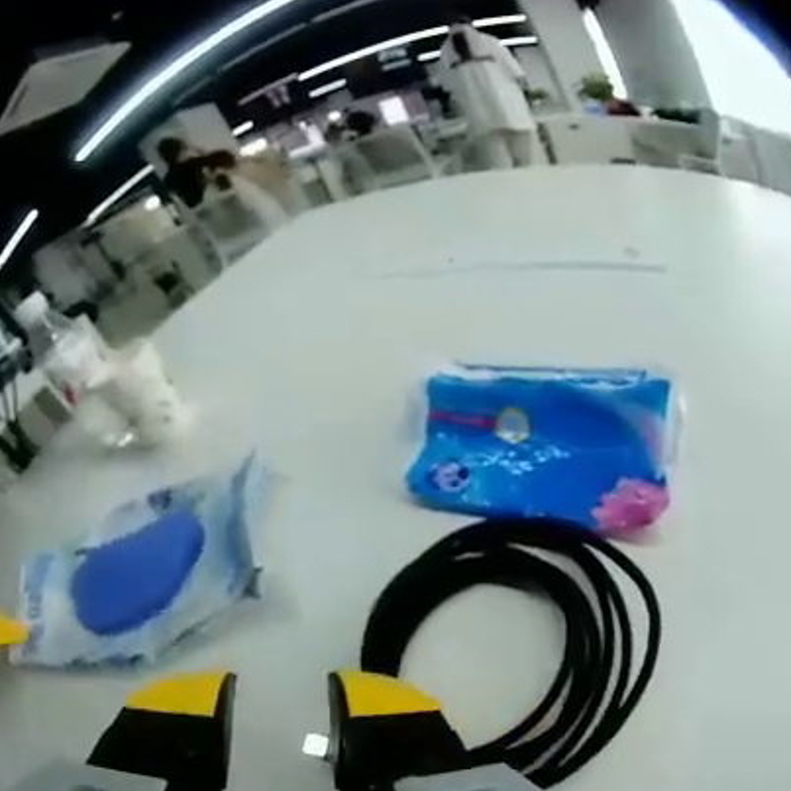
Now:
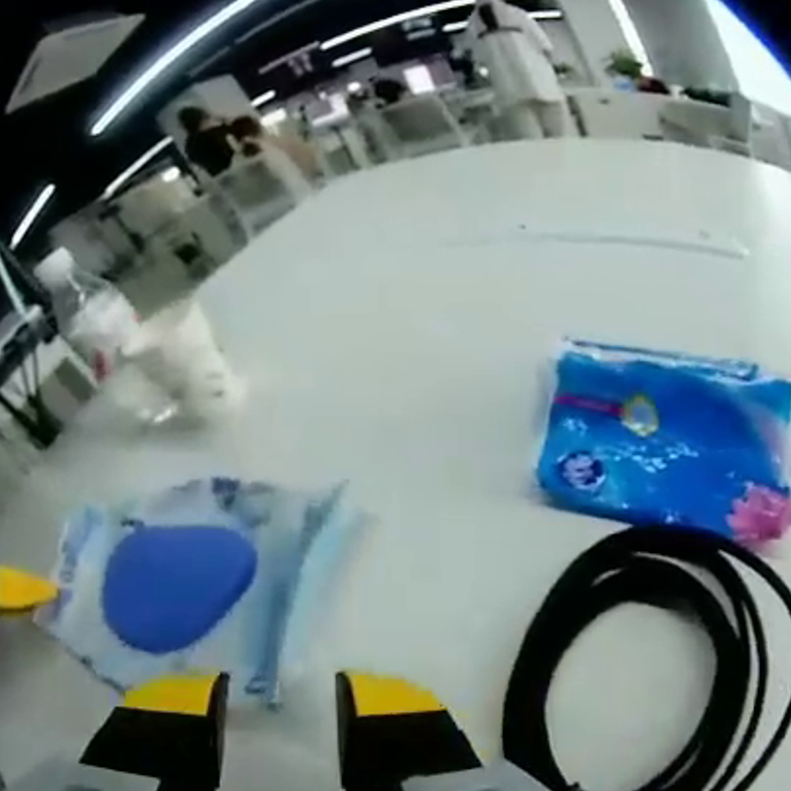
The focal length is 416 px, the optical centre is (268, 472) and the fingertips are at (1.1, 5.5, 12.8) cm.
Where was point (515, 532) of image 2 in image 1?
[392, 528]
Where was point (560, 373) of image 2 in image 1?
[429, 394]
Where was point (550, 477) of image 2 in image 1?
[421, 483]
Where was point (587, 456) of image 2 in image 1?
[456, 463]
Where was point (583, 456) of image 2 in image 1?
[452, 463]
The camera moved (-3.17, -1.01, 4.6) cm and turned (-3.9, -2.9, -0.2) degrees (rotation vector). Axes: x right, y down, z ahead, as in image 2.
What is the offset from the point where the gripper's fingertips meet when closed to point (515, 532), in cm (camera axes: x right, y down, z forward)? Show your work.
In image 1: (392, 528)
Lens distortion: too large to triangulate
Estimated depth ≈ 14.3 cm
Right of the camera ≈ 9.8 cm
Down from the camera ≈ 2.4 cm
From the fingertips = (right, down, depth) - fingertips = (9.8, 2.4, 14.3) - (1.1, 5.5, 12.8) = (8.7, -3.1, 1.5) cm
Between the fingers? no
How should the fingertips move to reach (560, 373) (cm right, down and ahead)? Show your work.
In image 1: (429, 394)
Lens distortion: too large to triangulate
Estimated depth ≈ 13.9 cm
Right of the camera ≈ 12.2 cm
Down from the camera ≈ -4.1 cm
From the fingertips = (right, down, depth) - fingertips = (12.2, -4.1, 13.9) - (1.1, 5.5, 12.8) = (11.1, -9.6, 1.1) cm
Between the fingers? no
